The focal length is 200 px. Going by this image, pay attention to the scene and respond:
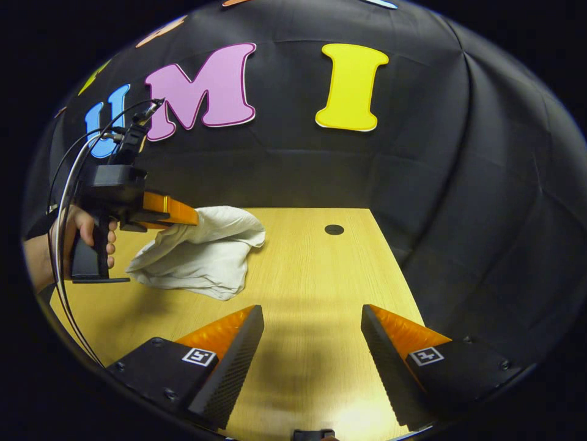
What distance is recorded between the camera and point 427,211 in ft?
1.795

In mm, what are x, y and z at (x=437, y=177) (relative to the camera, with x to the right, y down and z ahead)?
(457, -163, 489)

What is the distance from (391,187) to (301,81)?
0.447m

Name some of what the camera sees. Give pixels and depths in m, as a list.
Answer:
- light wooden table (311,275): 0.392 m

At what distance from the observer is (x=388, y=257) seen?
42.4cm

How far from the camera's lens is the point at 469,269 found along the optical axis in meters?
0.396

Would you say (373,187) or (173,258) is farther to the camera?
(373,187)

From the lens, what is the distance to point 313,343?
0.252 m

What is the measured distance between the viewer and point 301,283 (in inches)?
14.66

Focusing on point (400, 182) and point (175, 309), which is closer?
point (175, 309)

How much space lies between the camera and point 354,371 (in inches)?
7.64

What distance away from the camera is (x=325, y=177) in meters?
0.560

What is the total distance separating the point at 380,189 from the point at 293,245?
0.345 meters

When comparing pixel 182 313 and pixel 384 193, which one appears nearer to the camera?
pixel 182 313

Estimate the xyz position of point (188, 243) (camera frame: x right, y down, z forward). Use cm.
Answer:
(-23.0, 5.4, 37.8)

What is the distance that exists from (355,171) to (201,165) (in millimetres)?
465

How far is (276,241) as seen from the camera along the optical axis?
503mm

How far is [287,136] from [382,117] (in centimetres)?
26.1
